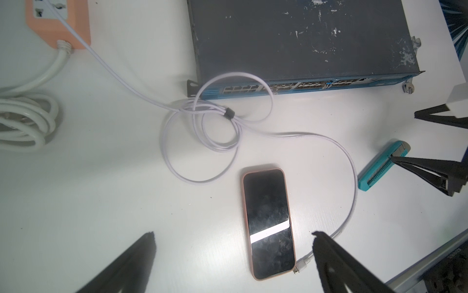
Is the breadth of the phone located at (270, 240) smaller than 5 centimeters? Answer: No.
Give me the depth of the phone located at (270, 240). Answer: Approx. 25.1 centimeters.
